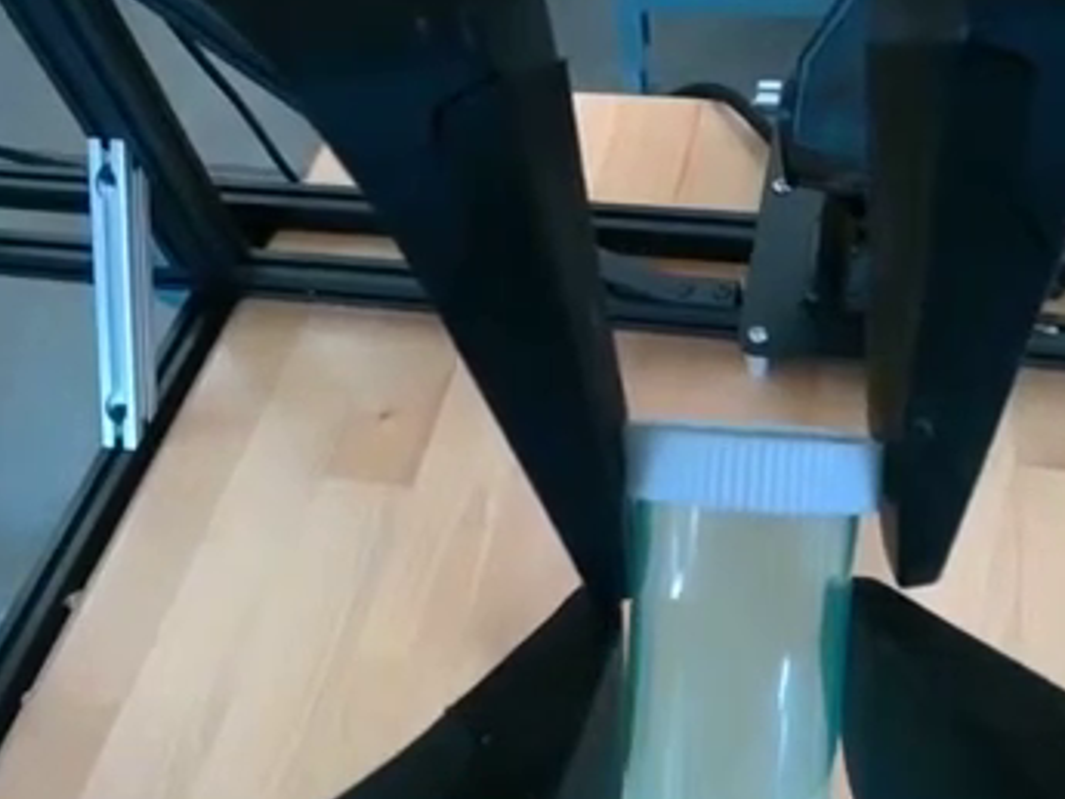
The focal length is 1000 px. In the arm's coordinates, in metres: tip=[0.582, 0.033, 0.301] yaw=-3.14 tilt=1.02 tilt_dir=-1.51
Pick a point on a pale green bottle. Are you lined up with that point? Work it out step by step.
Pale green bottle: pixel (733, 683)
Spot straight below the gripper: (744, 623)
Error right in the image ≈ -0.002 m
Error up in the image ≈ -0.012 m
Image right, in the arm's axes = (cos(yaw), sin(yaw)) = (cos(-3.14), sin(-3.14)) = (-1.000, -0.002)
Image up, in the arm's axes = (-sin(yaw), cos(yaw)) = (0.002, -1.000)
Move = error right × image right + error up × image up = -0.002 × (-1.000, -0.002) + (-0.012) × (0.002, -1.000) = (0.002, 0.012) m
New position = tip + move = (0.582, 0.033) + (0.002, 0.012) = (0.584, 0.045) m
Distance to move = √(0.002² + 0.012²) = 0.012 m
Lined up (within 0.02 m)? 0.012 < 0.02, so yes
